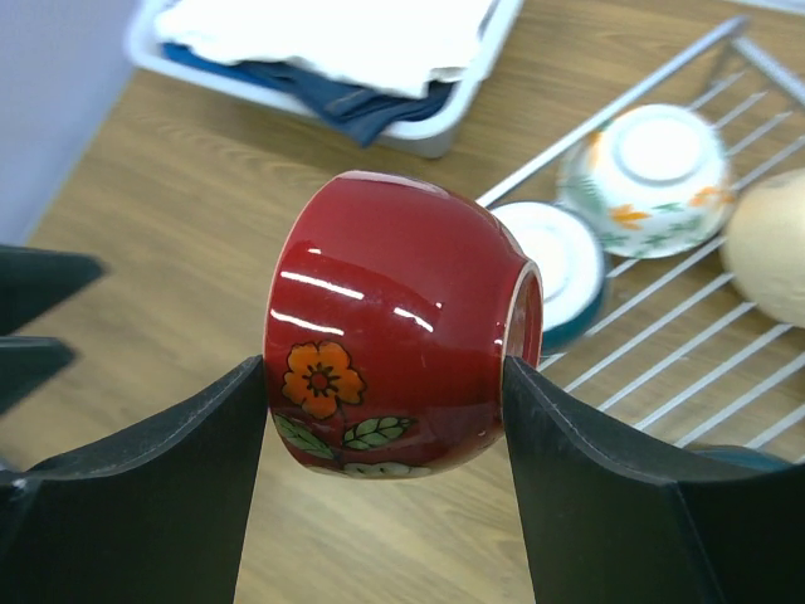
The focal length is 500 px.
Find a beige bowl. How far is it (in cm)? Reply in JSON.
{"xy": [770, 246], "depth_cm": 30.7}
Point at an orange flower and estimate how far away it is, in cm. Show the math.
Location: (322, 379)
Edge pixels: (303, 345), (334, 411)
Size in the image = sqrt((334 - 303)**2 + (411 - 345)**2) = 73 px
True size ~ 2.1 cm
Depth = focal length * true size / size in the image = 500 * 2.1 / 73 = 14.4 cm
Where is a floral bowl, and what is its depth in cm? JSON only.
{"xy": [648, 164], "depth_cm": 32.0}
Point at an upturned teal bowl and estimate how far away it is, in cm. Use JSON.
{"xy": [554, 258], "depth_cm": 31.1}
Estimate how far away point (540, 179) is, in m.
0.442
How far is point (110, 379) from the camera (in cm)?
49.6
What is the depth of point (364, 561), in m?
0.395
